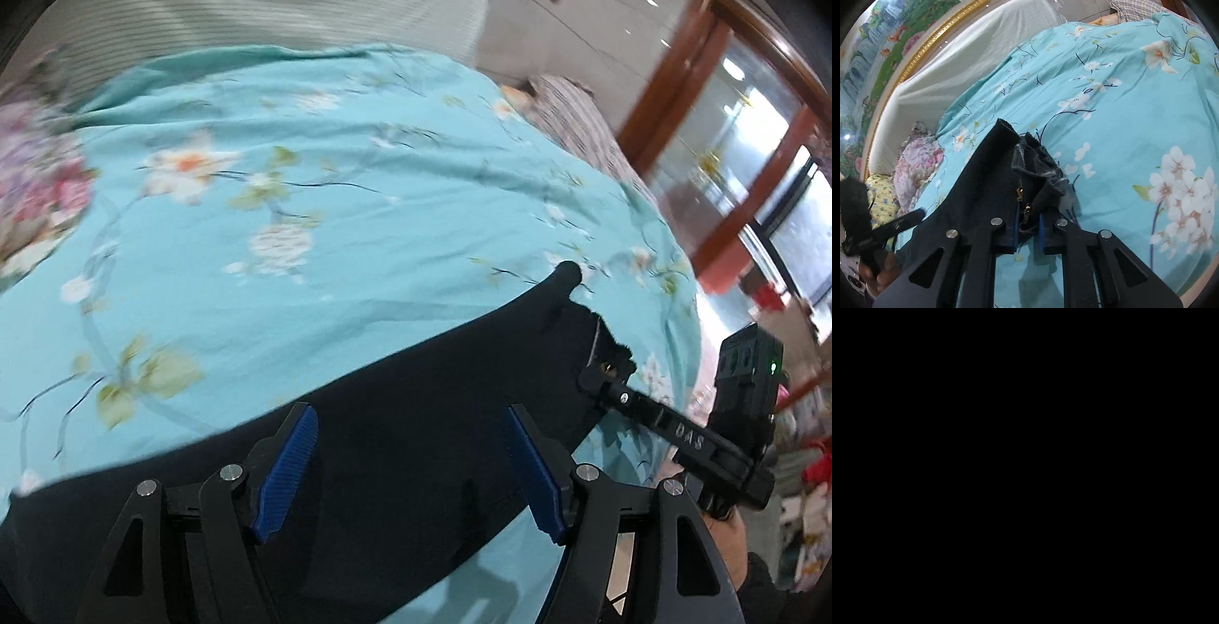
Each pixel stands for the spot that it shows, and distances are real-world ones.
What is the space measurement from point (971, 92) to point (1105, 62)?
53.1 centimetres

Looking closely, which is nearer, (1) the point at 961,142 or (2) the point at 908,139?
(1) the point at 961,142

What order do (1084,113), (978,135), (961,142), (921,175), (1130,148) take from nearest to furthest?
(1130,148) < (1084,113) < (978,135) < (961,142) < (921,175)

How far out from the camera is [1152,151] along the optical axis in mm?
76

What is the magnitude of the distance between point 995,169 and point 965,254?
0.328 feet

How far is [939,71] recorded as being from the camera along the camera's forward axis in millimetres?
462

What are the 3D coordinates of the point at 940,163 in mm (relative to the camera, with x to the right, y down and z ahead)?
(-324, 24, 470)

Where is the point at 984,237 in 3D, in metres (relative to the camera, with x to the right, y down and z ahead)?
(-0.023, 0.042, 0.065)

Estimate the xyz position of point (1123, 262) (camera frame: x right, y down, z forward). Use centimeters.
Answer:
(4.7, 5.3, 4.6)

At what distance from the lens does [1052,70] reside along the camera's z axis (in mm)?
251

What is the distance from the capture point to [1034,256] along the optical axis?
0.094 m

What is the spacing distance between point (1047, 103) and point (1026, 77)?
155 mm

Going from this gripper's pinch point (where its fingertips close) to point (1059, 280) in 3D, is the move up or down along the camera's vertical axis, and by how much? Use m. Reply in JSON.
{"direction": "down", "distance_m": 0.048}

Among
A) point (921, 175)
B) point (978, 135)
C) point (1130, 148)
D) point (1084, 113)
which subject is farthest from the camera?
point (921, 175)

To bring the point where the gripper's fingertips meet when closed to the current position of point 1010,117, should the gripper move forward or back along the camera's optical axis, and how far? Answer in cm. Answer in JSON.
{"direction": "forward", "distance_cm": 14.5}

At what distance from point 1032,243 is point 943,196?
0.311 m

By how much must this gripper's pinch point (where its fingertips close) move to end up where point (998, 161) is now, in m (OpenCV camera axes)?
(-0.033, -0.031, 0.024)

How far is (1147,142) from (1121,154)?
2.4 centimetres

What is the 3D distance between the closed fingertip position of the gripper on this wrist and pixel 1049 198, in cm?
3.8

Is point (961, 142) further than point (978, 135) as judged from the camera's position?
Yes

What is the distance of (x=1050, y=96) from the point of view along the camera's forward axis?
0.219m

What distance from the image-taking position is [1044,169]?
0.107 metres

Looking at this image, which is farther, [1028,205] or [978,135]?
[978,135]

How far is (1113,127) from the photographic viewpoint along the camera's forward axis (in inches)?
4.27

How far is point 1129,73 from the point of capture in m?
0.118

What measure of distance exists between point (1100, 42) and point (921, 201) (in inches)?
28.83

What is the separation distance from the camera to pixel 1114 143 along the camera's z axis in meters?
0.102
